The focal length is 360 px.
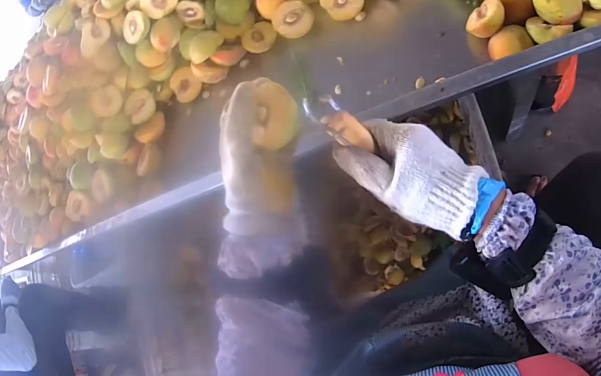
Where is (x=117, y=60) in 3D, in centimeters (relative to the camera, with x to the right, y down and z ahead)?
(-32.7, -21.7, 53.9)

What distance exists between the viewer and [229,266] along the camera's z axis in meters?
0.32

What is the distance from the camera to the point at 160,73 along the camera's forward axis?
545 millimetres

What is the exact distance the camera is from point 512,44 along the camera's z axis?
0.32 m

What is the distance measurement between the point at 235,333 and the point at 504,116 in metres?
0.57

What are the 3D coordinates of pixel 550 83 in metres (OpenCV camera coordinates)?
(0.425, -0.172, 0.476)

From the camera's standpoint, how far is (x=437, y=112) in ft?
2.07

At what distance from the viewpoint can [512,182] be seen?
63.1cm

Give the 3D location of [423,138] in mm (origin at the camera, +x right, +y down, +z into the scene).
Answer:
(99, -39, 273)

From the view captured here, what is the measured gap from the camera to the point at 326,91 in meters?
0.45

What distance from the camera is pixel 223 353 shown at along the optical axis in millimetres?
307

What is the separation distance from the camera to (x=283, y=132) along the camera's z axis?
1.030 feet

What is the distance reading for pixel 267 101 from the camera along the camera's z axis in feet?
1.03

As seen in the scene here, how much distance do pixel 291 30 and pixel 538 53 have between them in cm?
33.0
